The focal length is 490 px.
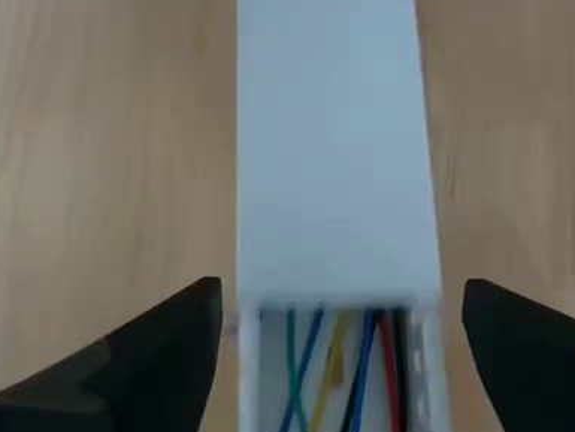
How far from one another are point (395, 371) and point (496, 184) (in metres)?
0.075

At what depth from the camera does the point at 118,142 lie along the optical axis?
7.16 inches

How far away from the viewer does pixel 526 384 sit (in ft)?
0.267

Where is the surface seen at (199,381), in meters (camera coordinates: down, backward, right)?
(0.030, -0.089, -0.016)

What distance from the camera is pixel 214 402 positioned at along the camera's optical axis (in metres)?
0.159

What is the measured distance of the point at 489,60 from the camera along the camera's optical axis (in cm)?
18.2

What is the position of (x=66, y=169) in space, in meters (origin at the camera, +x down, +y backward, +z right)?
(-0.017, -0.180, -0.081)

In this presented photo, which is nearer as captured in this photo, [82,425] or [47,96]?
[82,425]

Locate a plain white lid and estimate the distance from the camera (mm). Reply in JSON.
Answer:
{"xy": [336, 118], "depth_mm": 122}

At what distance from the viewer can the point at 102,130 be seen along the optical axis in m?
0.183

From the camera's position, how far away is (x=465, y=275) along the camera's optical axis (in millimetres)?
164

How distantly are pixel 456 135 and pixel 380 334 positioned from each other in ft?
0.255

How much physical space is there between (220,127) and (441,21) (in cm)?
9.6

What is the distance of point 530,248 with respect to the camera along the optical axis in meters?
0.165

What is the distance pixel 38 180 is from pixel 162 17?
3.11 inches

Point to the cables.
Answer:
(326,380)

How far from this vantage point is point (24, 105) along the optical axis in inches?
7.37

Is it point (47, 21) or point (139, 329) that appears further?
point (47, 21)
